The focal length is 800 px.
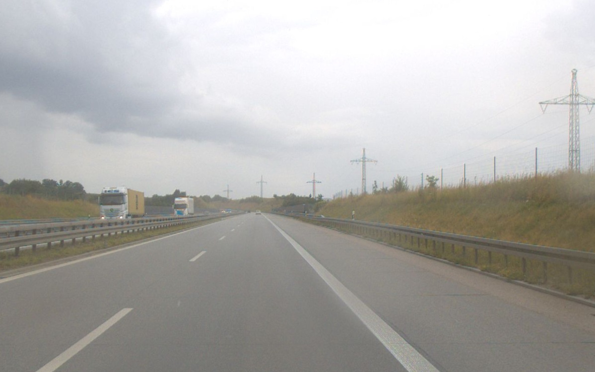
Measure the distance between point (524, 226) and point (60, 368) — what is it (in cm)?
1898

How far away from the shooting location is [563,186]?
84.8 ft

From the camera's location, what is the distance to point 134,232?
1936 inches

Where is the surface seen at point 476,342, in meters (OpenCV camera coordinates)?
(2.13, 1.78, 9.55)

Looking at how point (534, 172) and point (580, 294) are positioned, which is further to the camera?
point (534, 172)

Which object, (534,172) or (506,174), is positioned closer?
(534,172)

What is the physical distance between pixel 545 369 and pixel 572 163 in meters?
21.6

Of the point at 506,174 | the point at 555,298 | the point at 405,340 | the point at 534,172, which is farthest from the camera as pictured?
the point at 506,174

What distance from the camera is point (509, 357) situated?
8.45 meters

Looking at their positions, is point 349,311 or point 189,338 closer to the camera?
point 189,338

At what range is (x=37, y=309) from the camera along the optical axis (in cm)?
1244

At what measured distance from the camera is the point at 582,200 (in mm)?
23171

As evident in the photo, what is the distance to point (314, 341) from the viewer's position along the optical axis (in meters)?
9.38

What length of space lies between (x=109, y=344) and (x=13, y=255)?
57.0 feet

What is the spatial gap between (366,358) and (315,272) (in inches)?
447

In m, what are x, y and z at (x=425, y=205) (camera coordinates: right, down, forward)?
(6.93, 1.03, 43.83)

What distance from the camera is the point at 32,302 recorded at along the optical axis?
13.4 meters

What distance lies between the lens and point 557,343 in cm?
939

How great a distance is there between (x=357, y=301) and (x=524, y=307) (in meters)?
2.70

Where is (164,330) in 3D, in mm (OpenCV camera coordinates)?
(-1736, 1791, 10360)

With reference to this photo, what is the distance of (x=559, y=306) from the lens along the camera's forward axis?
13285 millimetres

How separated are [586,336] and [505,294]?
4.95m

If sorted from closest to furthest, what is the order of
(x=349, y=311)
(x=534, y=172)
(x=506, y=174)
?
(x=349, y=311), (x=534, y=172), (x=506, y=174)
